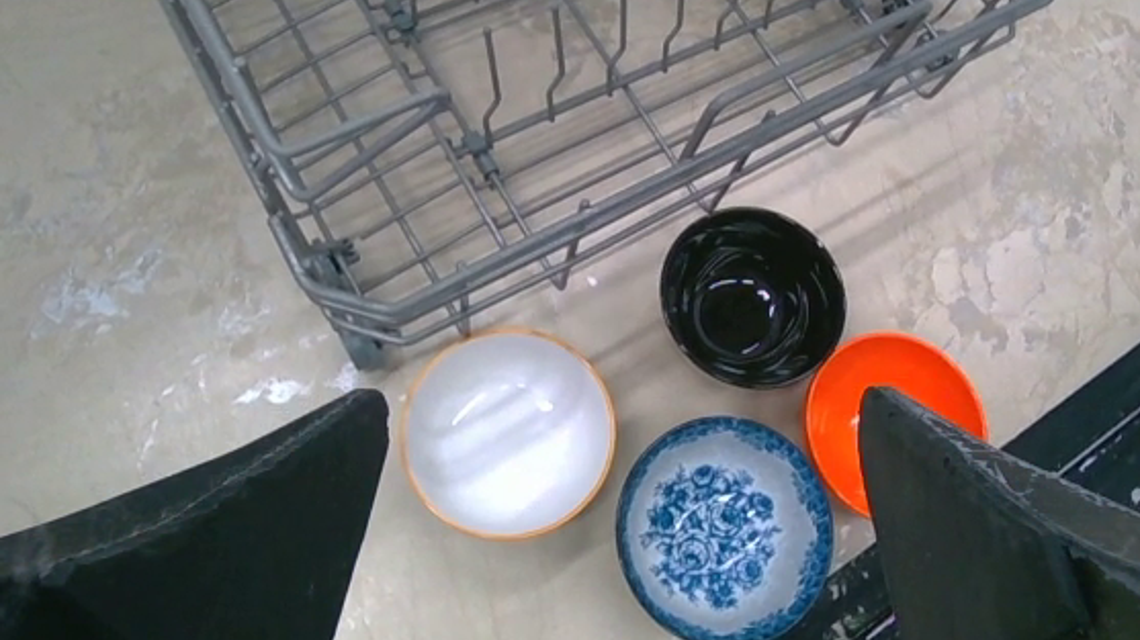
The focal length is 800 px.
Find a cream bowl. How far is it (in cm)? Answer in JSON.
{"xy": [508, 432], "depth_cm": 45.6}
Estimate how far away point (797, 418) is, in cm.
50.4
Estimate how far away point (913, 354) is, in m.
0.48
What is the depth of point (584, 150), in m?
0.54
